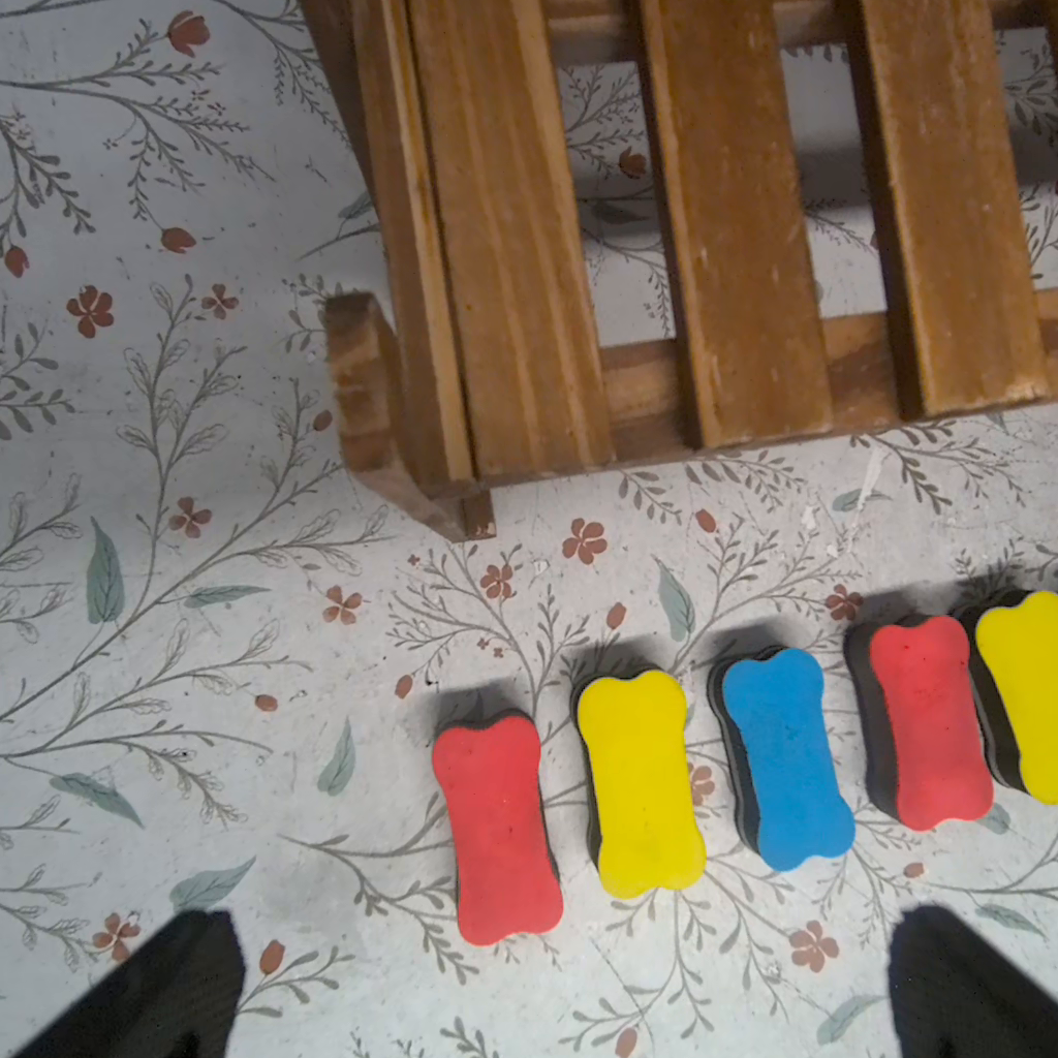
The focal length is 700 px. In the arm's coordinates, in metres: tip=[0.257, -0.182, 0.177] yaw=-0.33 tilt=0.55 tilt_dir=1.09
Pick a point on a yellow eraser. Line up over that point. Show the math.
Yellow eraser: at (647, 837)
Going straight down, the gripper lands at: (514, 744)
Error right in the picture ≈ 0.045 m
Error up in the picture ≈ -0.031 m
Picture right, in the arm's axes = (cos(yaw), sin(yaw)) = (cos(-0.33), sin(-0.33)) = (0.946, -0.324)
Picture up, in the arm's axes = (-sin(yaw), cos(yaw)) = (0.324, 0.946)
Move = error right × picture right + error up × picture up = 0.045 × (0.946, -0.324) + (-0.031) × (0.324, 0.946) = (0.033, -0.044) m
New position = tip + move = (0.257, -0.182) + (0.033, -0.044) = (0.290, -0.226) m
Distance to move = √(0.033² + (-0.044)²) = 0.055 m
Lined up before the move (within 0.02 m)? 0.055 ≥ 0.02, so no
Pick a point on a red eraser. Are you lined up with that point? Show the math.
Red eraser: at (488, 759)
Going straight down, the gripper lands at: (514, 744)
Error right in the picture ≈ -0.009 m
Error up in the picture ≈ -0.005 m
Picture right, in the arm's axes = (cos(yaw), sin(yaw)) = (cos(-0.33), sin(-0.33)) = (0.946, -0.324)
Picture up, in the arm's axes = (-sin(yaw), cos(yaw)) = (0.324, 0.946)
Move = error right × picture right + error up × picture up = -0.009 × (0.946, -0.324) + (-0.005) × (0.324, 0.946) = (-0.010, -0.002) m
New position = tip + move = (0.257, -0.182) + (-0.010, -0.002) = (0.247, -0.184) m
Distance to move = √((-0.010)² + (-0.002)²) = 0.010 m
Lined up (within 0.02 m)? 0.010 < 0.02, so yes
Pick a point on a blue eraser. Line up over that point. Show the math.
Blue eraser: at (791, 811)
Going straight down, the gripper lands at: (514, 744)
Error right in the picture ≈ 0.097 m
Error up in the picture ≈ -0.025 m
Picture right, in the arm's axes = (cos(yaw), sin(yaw)) = (cos(-0.33), sin(-0.33)) = (0.946, -0.324)
Picture up, in the arm's axes = (-sin(yaw), cos(yaw)) = (0.324, 0.946)
Move = error right × picture right + error up × picture up = 0.097 × (0.946, -0.324) + (-0.025) × (0.324, 0.946) = (0.084, -0.055) m
New position = tip + move = (0.257, -0.182) + (0.084, -0.055) = (0.341, -0.237) m
Distance to move = √(0.084² + (-0.055)²) = 0.100 m
Lined up before the move (within 0.02 m)? 0.100 ≥ 0.02, so no
